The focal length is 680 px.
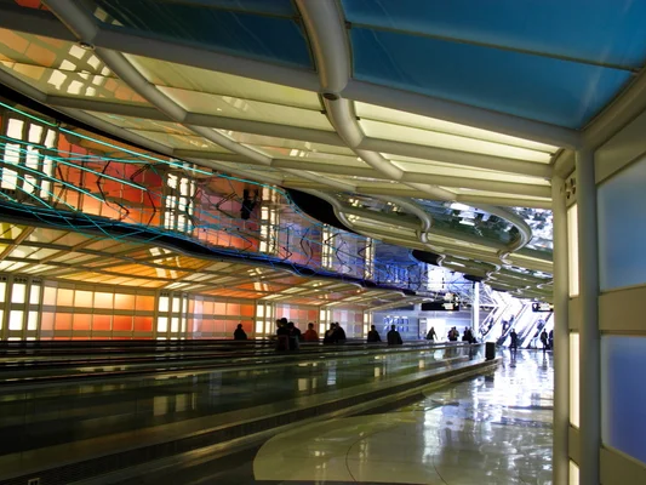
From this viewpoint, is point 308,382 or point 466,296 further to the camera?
point 466,296

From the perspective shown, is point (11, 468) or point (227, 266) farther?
point (227, 266)

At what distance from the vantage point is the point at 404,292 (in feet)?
167

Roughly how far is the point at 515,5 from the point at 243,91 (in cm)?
409

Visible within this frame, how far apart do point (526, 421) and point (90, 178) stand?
56.9 ft

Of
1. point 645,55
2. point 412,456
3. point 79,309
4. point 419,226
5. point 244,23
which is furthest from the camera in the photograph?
point 79,309

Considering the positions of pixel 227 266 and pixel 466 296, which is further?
pixel 466 296

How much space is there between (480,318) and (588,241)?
249 feet

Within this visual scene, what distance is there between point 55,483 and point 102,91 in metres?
4.74

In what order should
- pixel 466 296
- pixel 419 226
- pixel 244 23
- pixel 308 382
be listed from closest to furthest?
1. pixel 244 23
2. pixel 308 382
3. pixel 419 226
4. pixel 466 296

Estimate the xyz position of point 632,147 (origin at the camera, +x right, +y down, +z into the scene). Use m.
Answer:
(2.12, -0.65, 4.69)

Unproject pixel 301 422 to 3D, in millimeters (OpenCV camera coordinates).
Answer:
(-390, 3218, 12204)

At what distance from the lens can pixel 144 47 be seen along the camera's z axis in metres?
5.50

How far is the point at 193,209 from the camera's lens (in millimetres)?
28411

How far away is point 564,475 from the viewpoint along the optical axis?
251 inches

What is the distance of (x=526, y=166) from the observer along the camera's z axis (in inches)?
279

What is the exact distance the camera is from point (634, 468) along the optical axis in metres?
4.56

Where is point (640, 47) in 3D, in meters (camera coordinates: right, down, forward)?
(1.84, -1.13, 3.95)

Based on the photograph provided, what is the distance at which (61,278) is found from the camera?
85.1 feet

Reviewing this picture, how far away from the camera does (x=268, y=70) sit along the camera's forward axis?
17.5 ft

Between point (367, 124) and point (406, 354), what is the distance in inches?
593

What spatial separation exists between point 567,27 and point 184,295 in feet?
102

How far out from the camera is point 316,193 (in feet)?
53.2
